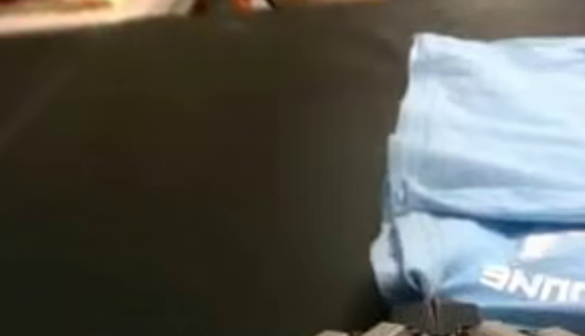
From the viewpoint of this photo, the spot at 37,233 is 35.4cm away.
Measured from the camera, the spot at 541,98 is 35.9cm away.
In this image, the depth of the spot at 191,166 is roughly 38.7cm.
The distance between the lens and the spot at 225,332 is 27.0cm.
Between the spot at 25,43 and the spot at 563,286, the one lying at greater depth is the spot at 25,43.
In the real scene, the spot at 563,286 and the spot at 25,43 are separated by 51.3cm, point to point.
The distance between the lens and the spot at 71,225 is 35.4cm.
